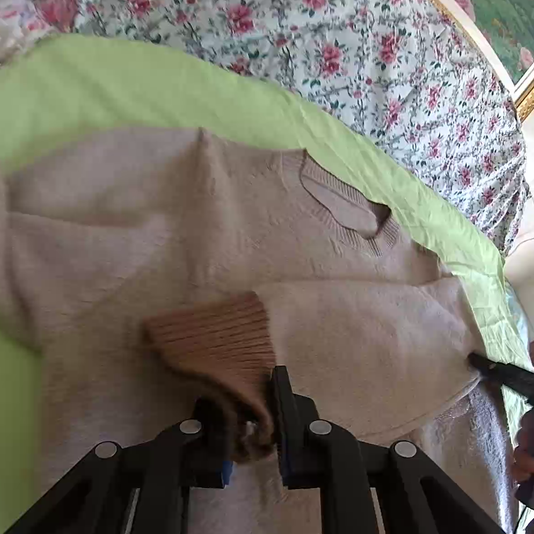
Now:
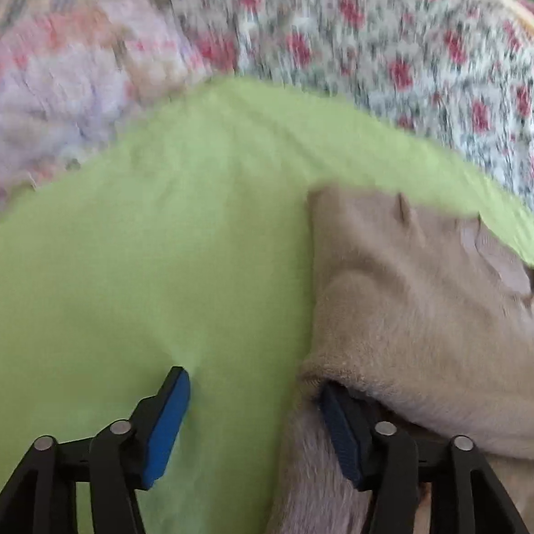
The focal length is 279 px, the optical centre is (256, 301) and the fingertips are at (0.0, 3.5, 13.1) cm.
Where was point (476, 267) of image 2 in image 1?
[298, 204]
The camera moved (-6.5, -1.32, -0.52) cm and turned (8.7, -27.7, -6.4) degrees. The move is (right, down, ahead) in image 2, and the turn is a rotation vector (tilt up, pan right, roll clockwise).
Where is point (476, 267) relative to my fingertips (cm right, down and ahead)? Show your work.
Match in image 1: (298, 204)
Lens distortion: too large to triangulate
Depth by eye ≈ 20.3 cm
Right of the camera ≈ 20.9 cm
Down from the camera ≈ -3.2 cm
From the fingertips = (right, down, depth) − fingertips = (20.9, -3.2, 20.3) − (0.0, 3.5, 13.1) = (20.9, -6.7, 7.2) cm
Would the fingertips close on that exact spot? no
